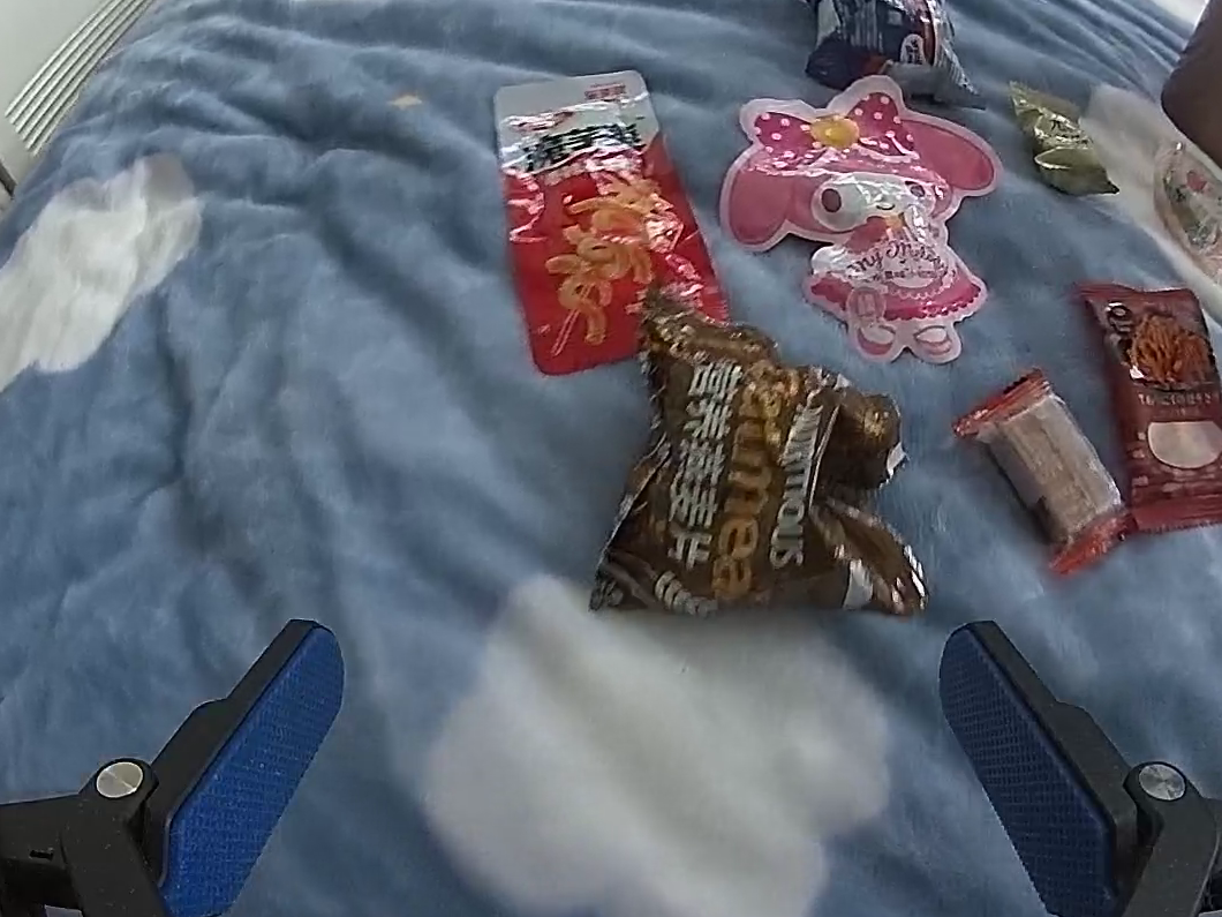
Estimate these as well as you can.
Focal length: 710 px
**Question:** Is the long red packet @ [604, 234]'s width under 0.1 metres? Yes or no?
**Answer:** Yes.

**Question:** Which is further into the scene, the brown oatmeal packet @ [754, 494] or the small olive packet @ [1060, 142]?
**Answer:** The small olive packet.

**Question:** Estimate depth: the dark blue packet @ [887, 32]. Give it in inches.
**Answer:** 9.6 inches.

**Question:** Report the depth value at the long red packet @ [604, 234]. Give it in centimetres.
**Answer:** 23.0 centimetres.

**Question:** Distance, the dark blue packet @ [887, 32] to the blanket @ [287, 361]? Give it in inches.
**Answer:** 10.3 inches.

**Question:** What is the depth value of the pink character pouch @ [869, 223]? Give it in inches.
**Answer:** 8.8 inches.

